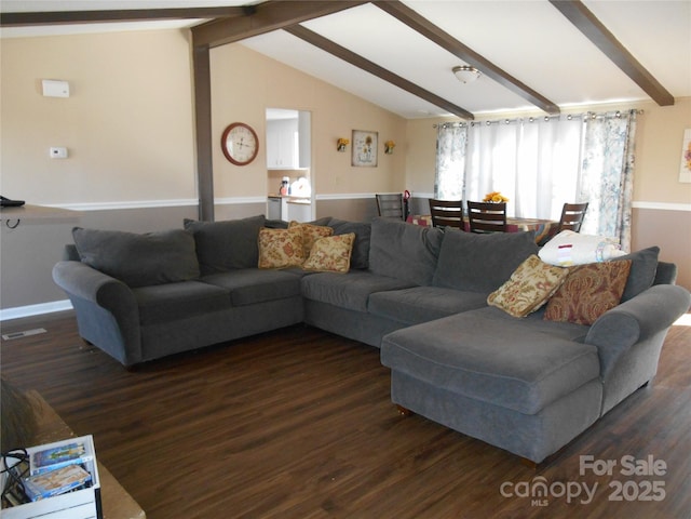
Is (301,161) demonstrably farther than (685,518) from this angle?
Yes

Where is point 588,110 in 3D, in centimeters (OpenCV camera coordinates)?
(294, -180, 643)

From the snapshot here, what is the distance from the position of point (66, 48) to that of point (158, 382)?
11.1 feet

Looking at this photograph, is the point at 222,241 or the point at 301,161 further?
the point at 301,161

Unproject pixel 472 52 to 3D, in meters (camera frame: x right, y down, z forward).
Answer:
(1.26, -2.06, 5.30)

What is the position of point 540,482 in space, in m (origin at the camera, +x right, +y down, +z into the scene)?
(0.86, 0.98, 2.35)

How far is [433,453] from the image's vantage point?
101 inches

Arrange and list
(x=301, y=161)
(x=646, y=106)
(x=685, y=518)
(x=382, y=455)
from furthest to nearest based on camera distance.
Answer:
(x=301, y=161) > (x=646, y=106) > (x=382, y=455) > (x=685, y=518)

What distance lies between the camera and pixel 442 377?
2572 mm

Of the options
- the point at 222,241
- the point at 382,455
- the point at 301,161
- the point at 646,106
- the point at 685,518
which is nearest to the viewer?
the point at 685,518

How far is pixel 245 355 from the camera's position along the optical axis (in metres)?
3.89

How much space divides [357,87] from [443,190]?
1.99 m

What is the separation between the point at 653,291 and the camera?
2977mm

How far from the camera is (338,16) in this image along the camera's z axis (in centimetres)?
511

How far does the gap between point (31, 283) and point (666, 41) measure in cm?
598

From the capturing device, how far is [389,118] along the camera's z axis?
8328 millimetres

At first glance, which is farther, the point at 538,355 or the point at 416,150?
the point at 416,150

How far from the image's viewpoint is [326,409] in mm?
3018

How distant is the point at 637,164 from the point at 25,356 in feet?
20.9

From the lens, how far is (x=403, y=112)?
8266 millimetres

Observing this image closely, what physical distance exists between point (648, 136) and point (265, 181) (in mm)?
4512

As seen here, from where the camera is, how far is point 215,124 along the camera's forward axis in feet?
20.1

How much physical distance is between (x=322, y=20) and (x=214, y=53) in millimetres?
1459
